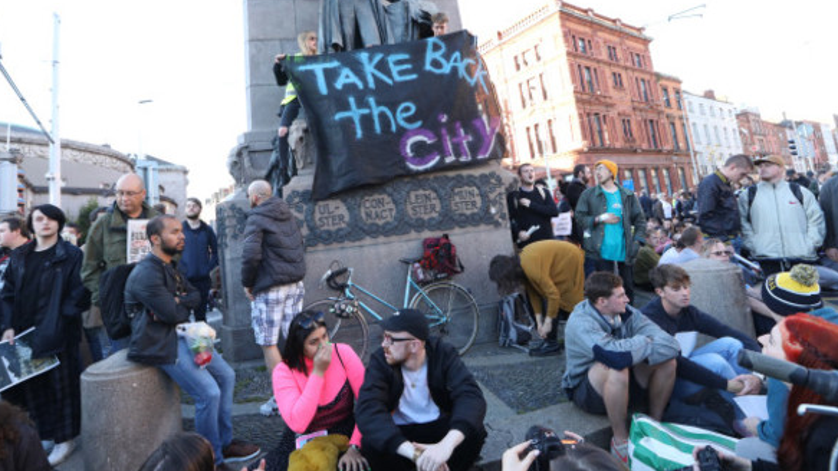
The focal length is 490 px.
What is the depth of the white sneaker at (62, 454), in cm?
393.0
